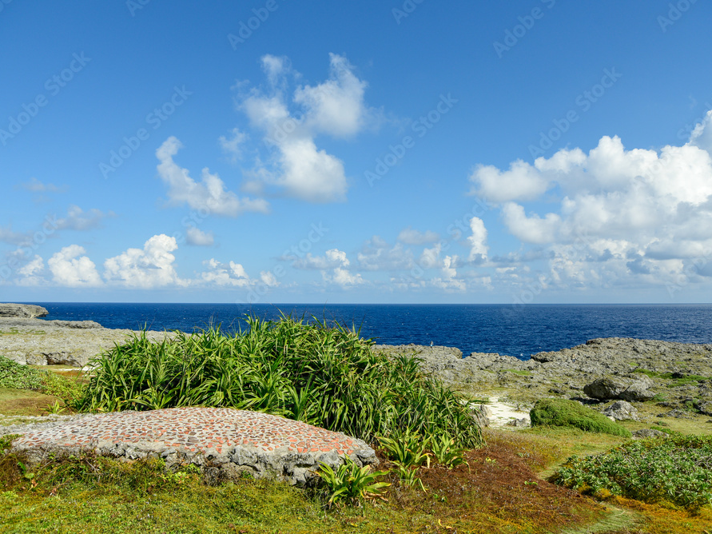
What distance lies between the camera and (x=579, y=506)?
7.00 metres

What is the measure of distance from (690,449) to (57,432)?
11425 mm

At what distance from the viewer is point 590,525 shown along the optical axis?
20.8ft

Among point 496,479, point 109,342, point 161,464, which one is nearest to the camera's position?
point 161,464

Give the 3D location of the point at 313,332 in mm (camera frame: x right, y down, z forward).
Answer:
(-1020, 1601, 10715)

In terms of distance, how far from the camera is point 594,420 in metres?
13.8

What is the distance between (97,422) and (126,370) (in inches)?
102

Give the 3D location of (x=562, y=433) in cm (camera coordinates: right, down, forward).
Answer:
(606, 492, 1312)

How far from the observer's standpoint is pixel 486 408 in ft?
57.2

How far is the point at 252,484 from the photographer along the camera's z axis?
630 cm

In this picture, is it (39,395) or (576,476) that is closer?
(576,476)

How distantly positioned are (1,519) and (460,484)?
6291 mm

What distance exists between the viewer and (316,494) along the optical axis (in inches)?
250

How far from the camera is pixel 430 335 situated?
246 feet

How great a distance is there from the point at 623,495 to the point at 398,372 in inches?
190

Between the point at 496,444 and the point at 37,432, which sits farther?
the point at 496,444

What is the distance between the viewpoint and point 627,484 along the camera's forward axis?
7531 millimetres

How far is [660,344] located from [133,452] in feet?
185

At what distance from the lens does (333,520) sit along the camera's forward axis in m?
5.87

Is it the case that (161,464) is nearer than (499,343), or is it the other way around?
(161,464)

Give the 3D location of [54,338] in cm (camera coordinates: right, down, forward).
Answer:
(-2043, 490, 3022)

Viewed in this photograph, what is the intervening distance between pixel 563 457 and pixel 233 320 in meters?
8.52

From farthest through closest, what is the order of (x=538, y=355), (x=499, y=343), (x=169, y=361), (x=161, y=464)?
(x=499, y=343), (x=538, y=355), (x=169, y=361), (x=161, y=464)
